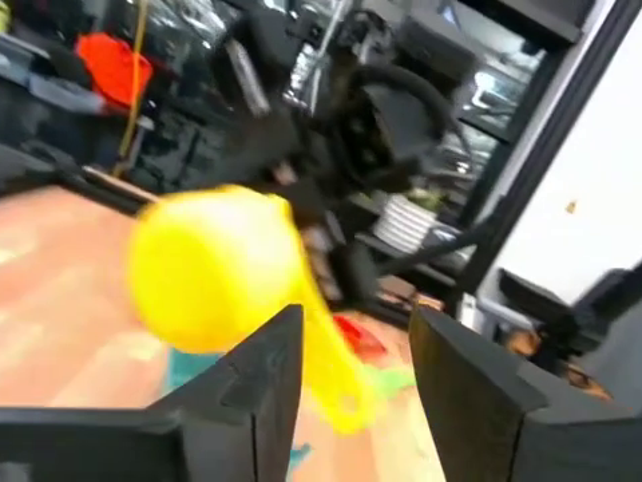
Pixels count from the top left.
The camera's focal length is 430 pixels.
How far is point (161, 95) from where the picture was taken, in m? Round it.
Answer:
Somewhere near 3.21 metres.
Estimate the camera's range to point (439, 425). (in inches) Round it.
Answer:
Its depth is about 3 inches.
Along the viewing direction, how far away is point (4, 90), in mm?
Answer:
Maybe 1757 millimetres.
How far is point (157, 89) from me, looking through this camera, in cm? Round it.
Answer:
About 319 centimetres.
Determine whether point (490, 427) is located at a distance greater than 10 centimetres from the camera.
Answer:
No.
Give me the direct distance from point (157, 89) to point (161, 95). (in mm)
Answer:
The distance is about 53 millimetres.
